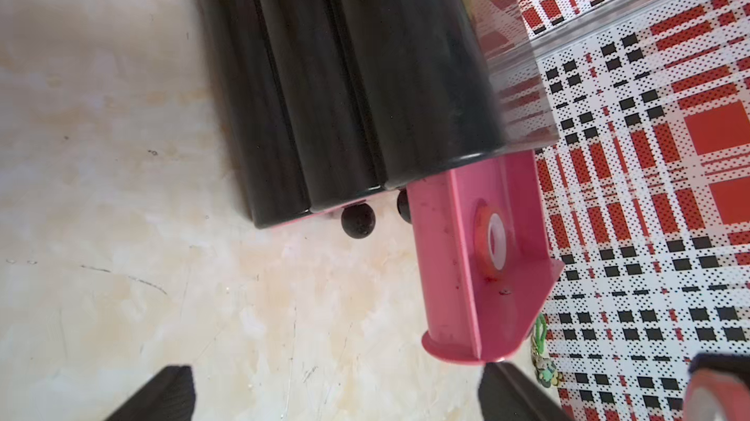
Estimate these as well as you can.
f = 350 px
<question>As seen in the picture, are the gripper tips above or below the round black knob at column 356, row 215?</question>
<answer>below</answer>
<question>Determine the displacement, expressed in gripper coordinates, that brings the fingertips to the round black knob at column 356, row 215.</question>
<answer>right: 0.8 in, down: 2.9 in and forward: 7.7 in</answer>
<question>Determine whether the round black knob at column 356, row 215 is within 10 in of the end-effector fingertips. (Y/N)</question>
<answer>Y</answer>
